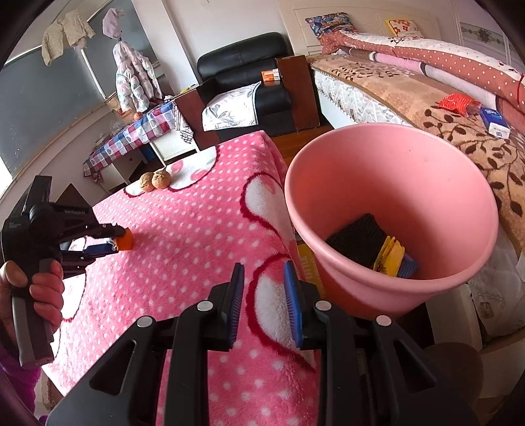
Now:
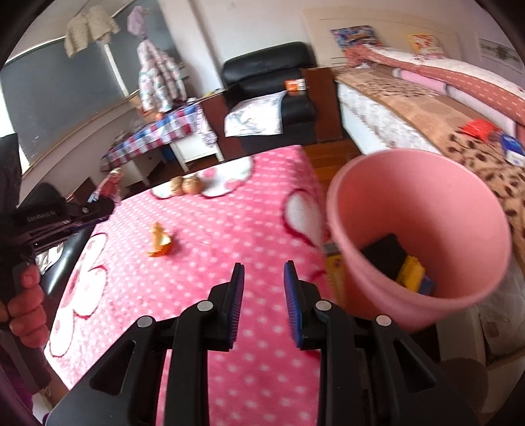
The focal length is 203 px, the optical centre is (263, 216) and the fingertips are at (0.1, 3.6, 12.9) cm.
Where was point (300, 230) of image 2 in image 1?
[258, 213]
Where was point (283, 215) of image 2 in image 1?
[243, 200]
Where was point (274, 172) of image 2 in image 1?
[237, 158]
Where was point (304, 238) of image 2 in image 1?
[262, 221]
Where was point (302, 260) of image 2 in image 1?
[259, 244]
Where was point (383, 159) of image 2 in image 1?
[350, 133]
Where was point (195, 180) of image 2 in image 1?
[162, 175]
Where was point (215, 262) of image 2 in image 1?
[179, 253]
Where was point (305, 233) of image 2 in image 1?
[264, 217]
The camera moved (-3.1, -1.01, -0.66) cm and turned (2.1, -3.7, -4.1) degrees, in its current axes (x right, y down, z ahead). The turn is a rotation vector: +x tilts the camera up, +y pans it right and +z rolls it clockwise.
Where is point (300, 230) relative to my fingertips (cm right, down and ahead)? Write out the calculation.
Same point in image 1: (258, 213)
Lens distortion: small
Corrected for the turn = (258, 213) rotated by (-2.1, 3.7, 4.1) degrees = (271, 221)
Shift in x = 271 − 300 = -29 px
Pixels from centre = 271 − 263 = 8 px
Depth = (focal length × move right − pixels from centre × move ahead) ÷ shift = (203 × (-3.1) − 8 × (-0.66)) ÷ (-29) = (-629.3 − (-5.28)) ÷ (-29) = -624.02 ÷ (-29) = 21.5 cm
Right of the camera = (x − centre x) × depth ÷ focal length = (300 − 263) × 21.5 ÷ 203 = 3.9 cm
Down from the camera = (y − centre y) × depth ÷ focal length = (230 − 216) × 21.5 ÷ 203 = 1.5 cm
Offset = (right, down, depth) − fingertips = (3.9, 1.5, 21.5) − (0.1, 3.6, 12.9) = (3.8, -2.1, 8.6) cm
If I closed now, would that point be between the fingertips? no
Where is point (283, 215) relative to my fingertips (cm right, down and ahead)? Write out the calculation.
Same point in image 1: (243, 200)
Lens distortion: small
Corrected for the turn = (243, 200) rotated by (-2.1, 3.7, 4.1) degrees = (257, 207)
Shift in x = 257 − 283 = -26 px
Pixels from centre = 257 − 263 = -6 px
Depth = (focal length × move right − pixels from centre × move ahead) ÷ shift = (203 × (-3.1) − (-6) × (-0.66)) ÷ (-26) = (-629.3 − 3.96) ÷ (-26) = -633.26 ÷ (-26) = 24.4 cm
Right of the camera = (x − centre x) × depth ÷ focal length = (283 − 263) × 24.4 ÷ 203 = 2.4 cm
Down from the camera = (y − centre y) × depth ÷ focal length = (215 − 216) × 24.4 ÷ 203 = -0.1 cm
Offset = (right, down, depth) − fingertips = (2.4, -0.1, 24.4) − (0.1, 3.6, 12.9) = (2.3, -3.7, 11.5) cm
If I closed now, would that point be between the fingertips? no
